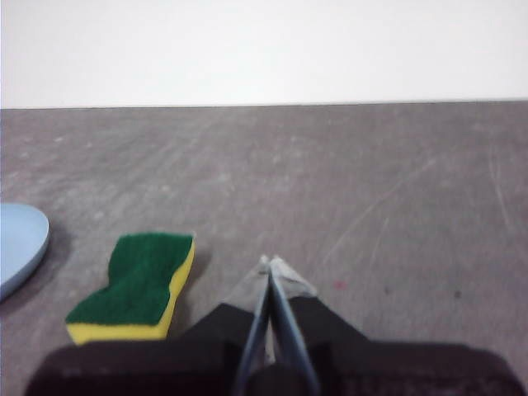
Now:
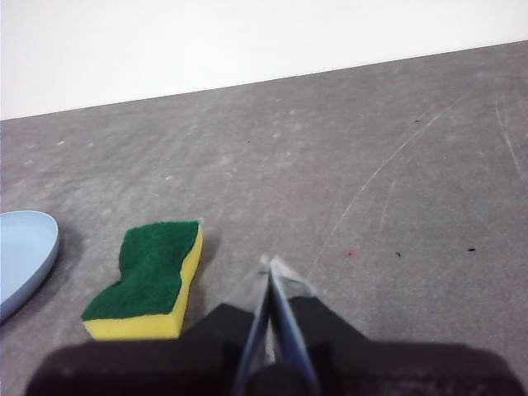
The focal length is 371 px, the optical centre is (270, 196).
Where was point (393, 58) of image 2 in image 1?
[395, 100]
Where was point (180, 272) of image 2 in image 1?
[169, 285]
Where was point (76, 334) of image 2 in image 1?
[56, 336]
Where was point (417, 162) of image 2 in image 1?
[410, 203]
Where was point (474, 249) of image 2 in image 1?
[460, 294]
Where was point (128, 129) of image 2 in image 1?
[129, 135]
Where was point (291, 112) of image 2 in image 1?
[292, 139]
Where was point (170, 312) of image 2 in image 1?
[156, 324]
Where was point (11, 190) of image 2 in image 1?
[3, 181]
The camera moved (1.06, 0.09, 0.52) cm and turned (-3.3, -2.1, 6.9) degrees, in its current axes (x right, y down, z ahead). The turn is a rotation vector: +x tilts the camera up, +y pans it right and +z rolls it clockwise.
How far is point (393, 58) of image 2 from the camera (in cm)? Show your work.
Same point in image 1: (395, 100)
Lens distortion: small
Corrected for the turn = (395, 100) rotated by (3.3, 2.1, -6.9) degrees = (399, 60)
Shift in x = 399 - 393 = 6 px, too small to triangulate
Depth: about 71.4 cm
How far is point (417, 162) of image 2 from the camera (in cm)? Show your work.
Same point in image 1: (410, 203)
Lens distortion: small
Corrected for the turn = (410, 203) rotated by (3.3, 2.1, -6.9) degrees = (425, 164)
Shift in x = 425 - 417 = 8 px, too small to triangulate
Depth: about 39.9 cm
